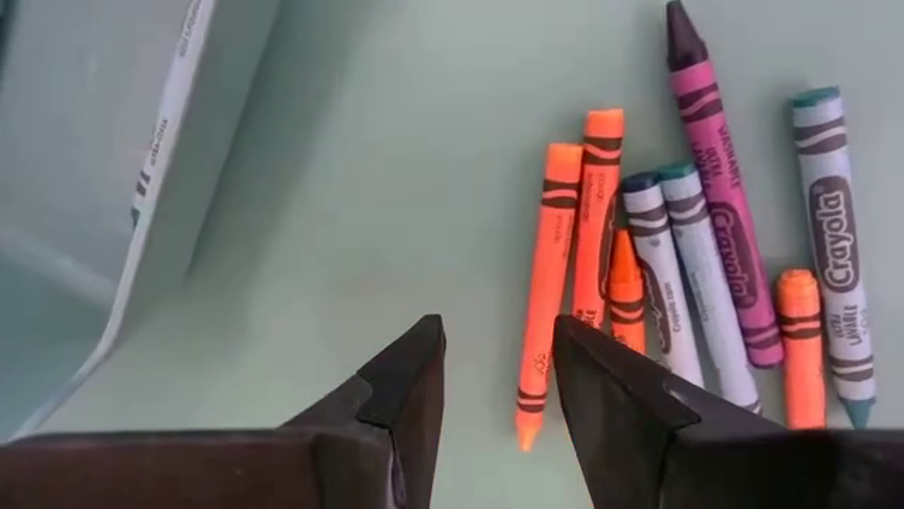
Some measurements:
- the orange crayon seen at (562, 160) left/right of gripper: right
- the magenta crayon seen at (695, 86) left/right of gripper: right
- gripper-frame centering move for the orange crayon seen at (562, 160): right by 1.7 cm; up by 3.9 cm
